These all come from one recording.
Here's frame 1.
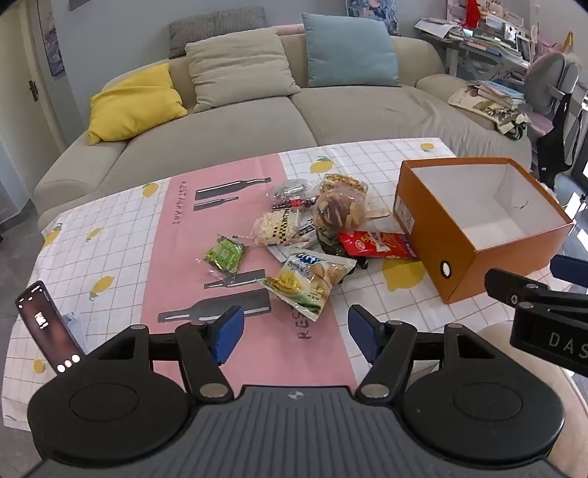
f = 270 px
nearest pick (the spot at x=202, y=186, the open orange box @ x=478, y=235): the open orange box @ x=478, y=235
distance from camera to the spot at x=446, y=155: 25.7 inches
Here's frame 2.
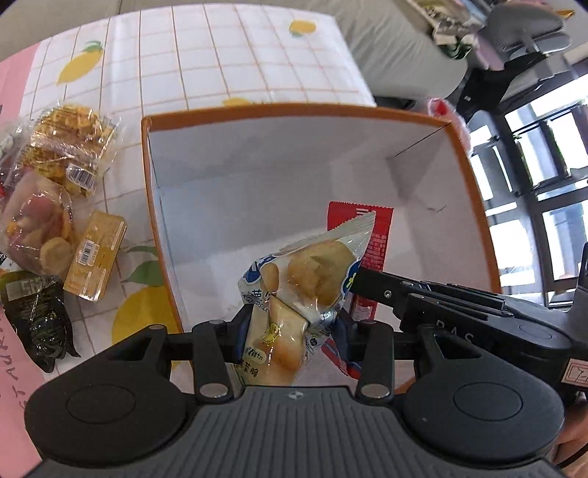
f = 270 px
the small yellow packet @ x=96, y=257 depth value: 6.5 inches
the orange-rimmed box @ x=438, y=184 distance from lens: 11.2 inches
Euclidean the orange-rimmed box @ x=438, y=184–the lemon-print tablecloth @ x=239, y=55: 11.5 inches
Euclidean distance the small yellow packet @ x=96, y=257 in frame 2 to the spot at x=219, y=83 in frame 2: 8.9 inches
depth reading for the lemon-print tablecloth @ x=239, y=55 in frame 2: 11.1 inches
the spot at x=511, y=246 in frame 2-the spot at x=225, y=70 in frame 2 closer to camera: the spot at x=225, y=70 in frame 2
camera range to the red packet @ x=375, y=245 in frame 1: 16.0 inches
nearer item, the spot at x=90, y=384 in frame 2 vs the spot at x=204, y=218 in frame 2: the spot at x=90, y=384 in frame 2
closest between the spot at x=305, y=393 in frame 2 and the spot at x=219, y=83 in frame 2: the spot at x=305, y=393 in frame 2
